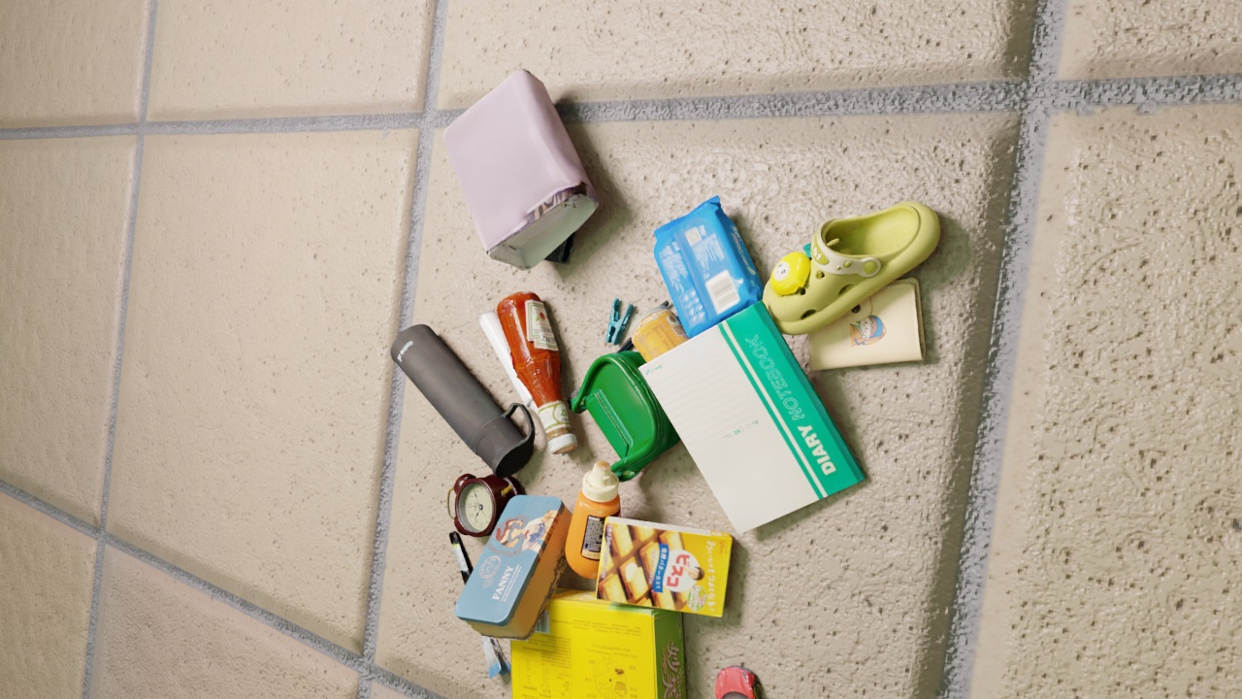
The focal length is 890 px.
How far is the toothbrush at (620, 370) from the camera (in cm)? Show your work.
Edge pixels: (665, 301), (665, 422)
Real size across the line of sight ≈ 14.4 cm
Size in the image = 422 - 301 = 121 px
Distance from the camera = focal length × real size / size in the image = 890 × 14.4 / 121 = 105.9 cm
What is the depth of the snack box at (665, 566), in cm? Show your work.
Edge pixels: (599, 557), (728, 575)
Real size across the line of sight ≈ 14.2 cm
Size in the image = √((728 - 599)² + (575 - 557)²) = 130 px
Distance from the camera = focal length × real size / size in the image = 890 × 14.2 / 130 = 97.2 cm
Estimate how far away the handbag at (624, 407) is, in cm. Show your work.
Edge pixels: (593, 361), (658, 457)
Real size across the line of sight ≈ 13.3 cm
Size in the image = √((658 - 593)² + (457 - 361)²) = 116 px
Distance from the camera = focal length × real size / size in the image = 890 × 13.3 / 116 = 102.0 cm
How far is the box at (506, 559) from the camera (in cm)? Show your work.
Edge pixels: (554, 496), (485, 635)
Real size across the line of sight ≈ 18.3 cm
Size in the image = √((554 - 485)² + (635 - 496)²) = 155 px
Distance from the camera = focal length × real size / size in the image = 890 × 18.3 / 155 = 105.1 cm
